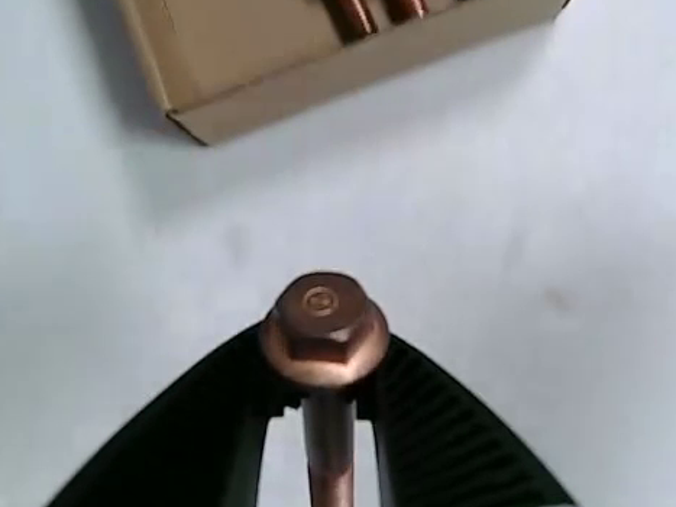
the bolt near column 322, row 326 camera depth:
0.116 m
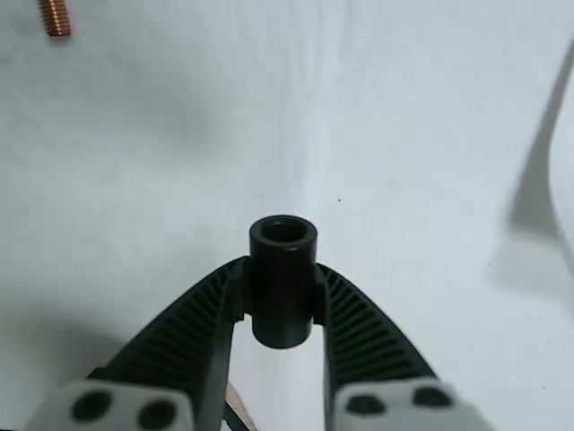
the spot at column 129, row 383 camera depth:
0.080 m
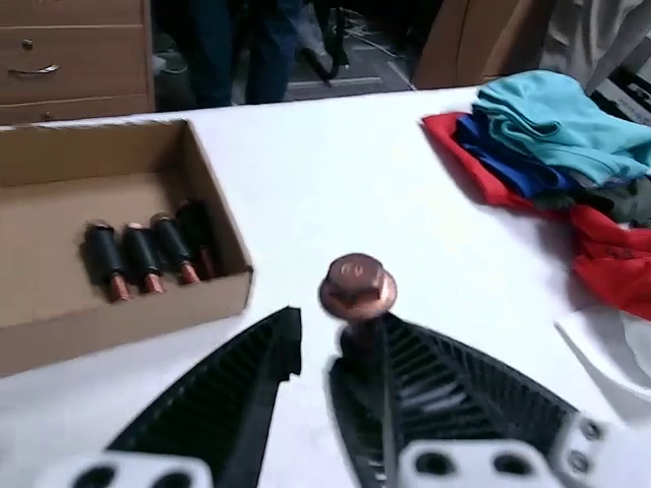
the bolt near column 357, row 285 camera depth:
0.130 m
